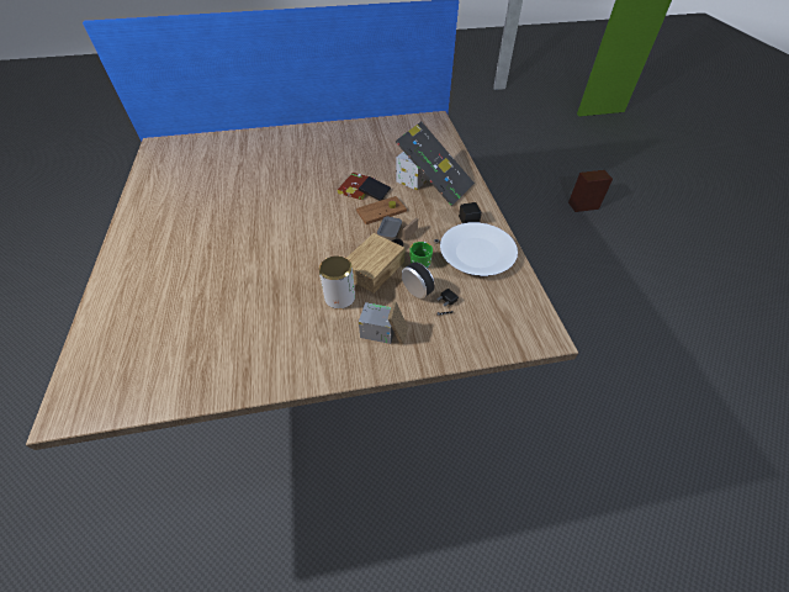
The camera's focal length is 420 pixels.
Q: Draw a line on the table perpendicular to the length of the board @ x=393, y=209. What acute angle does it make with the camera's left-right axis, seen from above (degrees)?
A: 63
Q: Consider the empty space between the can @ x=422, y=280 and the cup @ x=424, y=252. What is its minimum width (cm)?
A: 3.8
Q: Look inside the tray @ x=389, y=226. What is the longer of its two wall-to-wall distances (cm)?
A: 6.8
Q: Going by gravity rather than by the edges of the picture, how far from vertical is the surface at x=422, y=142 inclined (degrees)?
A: 56
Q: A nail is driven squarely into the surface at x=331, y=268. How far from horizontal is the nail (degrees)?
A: 90
